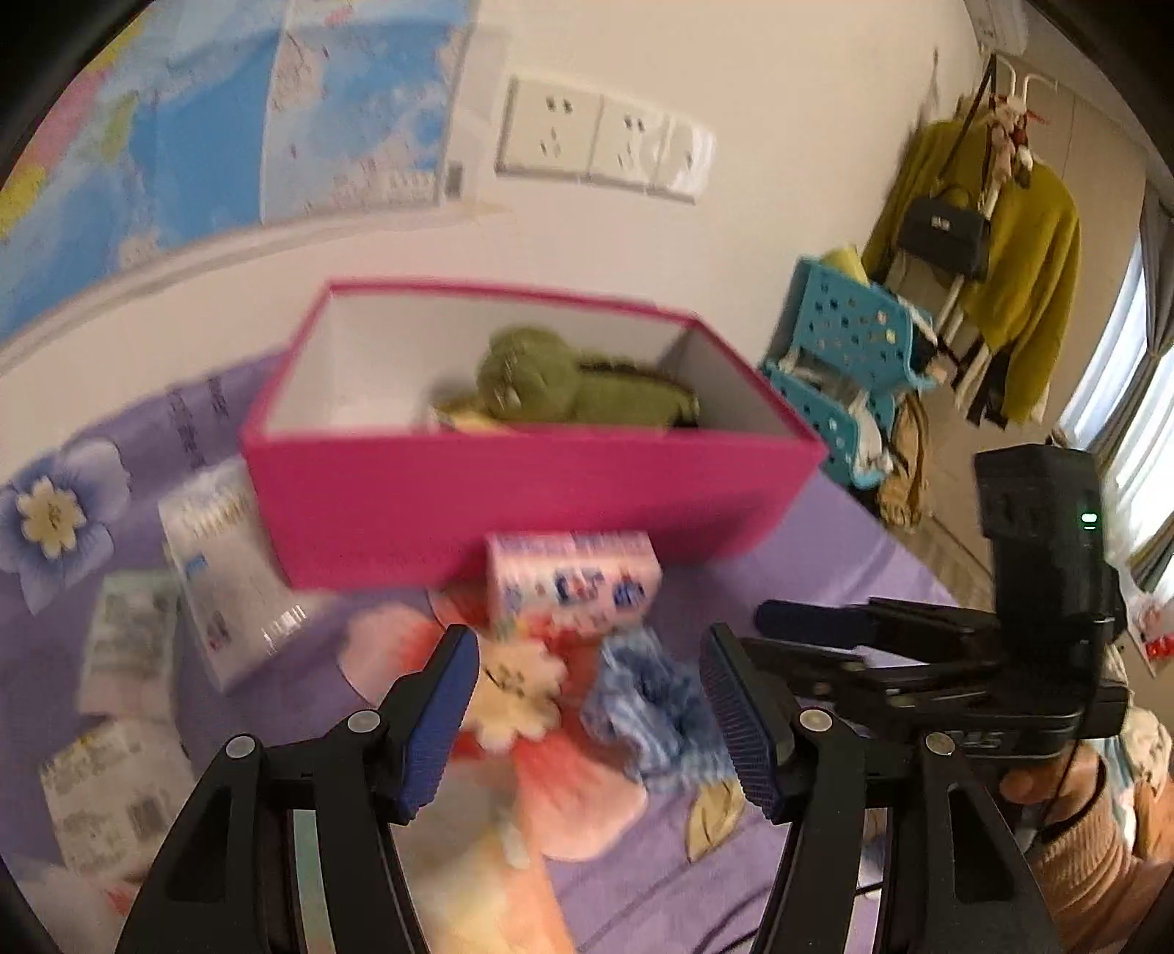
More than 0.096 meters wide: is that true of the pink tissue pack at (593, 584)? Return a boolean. False
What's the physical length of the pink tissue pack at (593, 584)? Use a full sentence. From one end to the other, the pink tissue pack at (593, 584) is roughly 0.075 meters.
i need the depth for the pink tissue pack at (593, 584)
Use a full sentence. Measured from the camera, the pink tissue pack at (593, 584) is 0.192 meters away.
